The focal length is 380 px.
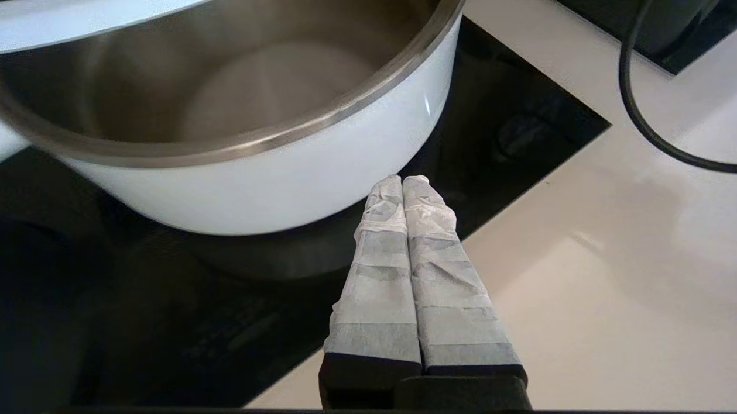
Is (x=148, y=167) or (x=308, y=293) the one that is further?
(x=308, y=293)

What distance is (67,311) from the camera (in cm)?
27.2

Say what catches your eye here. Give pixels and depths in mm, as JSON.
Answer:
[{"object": "counter", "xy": [610, 278], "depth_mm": 258}, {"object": "pot", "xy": [276, 183], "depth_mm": 213}]

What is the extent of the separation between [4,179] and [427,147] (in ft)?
1.195

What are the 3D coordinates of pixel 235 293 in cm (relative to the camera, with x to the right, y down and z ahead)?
(-9.6, 6.3, 27.3)

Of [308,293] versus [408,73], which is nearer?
[408,73]

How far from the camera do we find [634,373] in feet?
0.759

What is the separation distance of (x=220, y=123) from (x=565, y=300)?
12.45 inches

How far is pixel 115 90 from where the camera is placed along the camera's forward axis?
0.330 meters

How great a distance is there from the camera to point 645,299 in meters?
0.250

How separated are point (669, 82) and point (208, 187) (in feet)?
1.240

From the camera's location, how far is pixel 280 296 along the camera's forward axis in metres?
0.270

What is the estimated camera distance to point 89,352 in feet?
0.848

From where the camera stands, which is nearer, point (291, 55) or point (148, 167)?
point (148, 167)

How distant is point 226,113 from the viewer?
354 millimetres

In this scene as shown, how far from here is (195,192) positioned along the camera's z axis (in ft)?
0.678

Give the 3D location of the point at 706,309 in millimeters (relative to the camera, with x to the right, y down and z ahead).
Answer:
(221, 67, 245)

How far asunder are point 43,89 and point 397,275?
1.016ft
